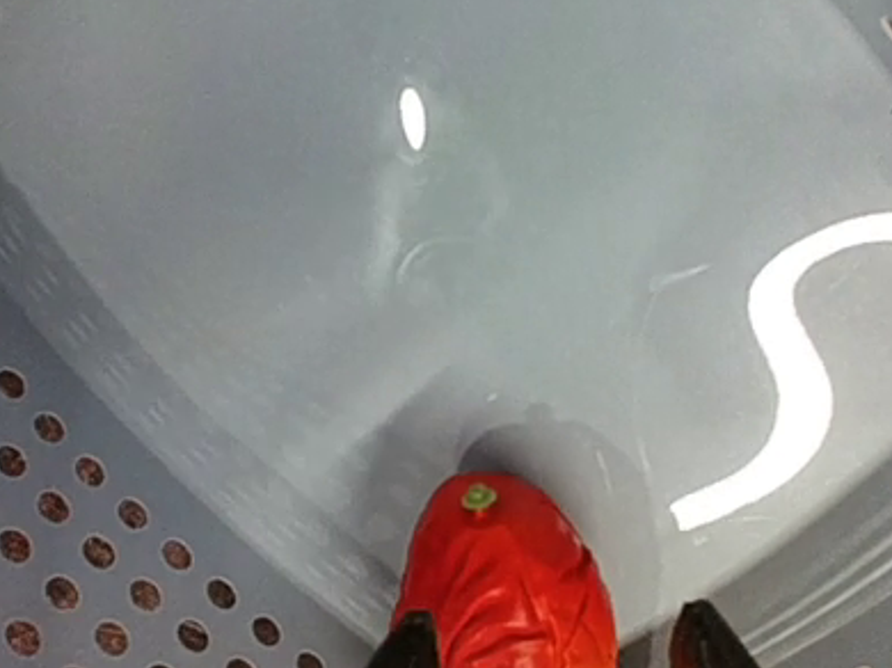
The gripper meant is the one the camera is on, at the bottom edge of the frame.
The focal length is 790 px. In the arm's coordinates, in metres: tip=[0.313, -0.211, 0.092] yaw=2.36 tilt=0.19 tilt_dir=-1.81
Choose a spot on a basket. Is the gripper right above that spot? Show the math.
Basket: pixel (609, 83)
Going straight down, the gripper lands at: (591, 390)
Error right in the image ≈ 0.004 m
Error up in the image ≈ 0.064 m
Image right, in the arm's axes = (cos(yaw), sin(yaw)) = (cos(2.36), sin(2.36)) = (-0.710, 0.704)
Image up, in the arm's axes = (-sin(yaw), cos(yaw)) = (-0.704, -0.710)
Move = error right × image right + error up × image up = 0.004 × (-0.710, 0.704) + 0.064 × (-0.704, -0.710) = (-0.048, -0.043) m
Goal = tip + move = (0.313, -0.211) + (-0.048, -0.043) = (0.265, -0.254) m
Distance to move = √((-0.048)² + (-0.043)²) = 0.064 m
Lined up (within 0.02 m)? 0.064 ≥ 0.02, so no
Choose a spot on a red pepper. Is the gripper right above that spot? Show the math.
Red pepper: pixel (506, 579)
Going straight down, the gripper lands at: (591, 390)
Error right in the image ≈ -0.014 m
Error up in the image ≈ -0.025 m
Image right, in the arm's axes = (cos(yaw), sin(yaw)) = (cos(2.36), sin(2.36)) = (-0.710, 0.704)
Image up, in the arm's axes = (-sin(yaw), cos(yaw)) = (-0.704, -0.710)
Move = error right × image right + error up × image up = -0.014 × (-0.710, 0.704) + (-0.025) × (-0.704, -0.710) = (0.028, 0.008) m
Goal = tip + move = (0.313, -0.211) + (0.028, 0.008) = (0.341, -0.203) m
Distance to move = √(0.028² + 0.008²) = 0.029 m
Lined up (within 0.02 m)? 0.029 ≥ 0.02, so no
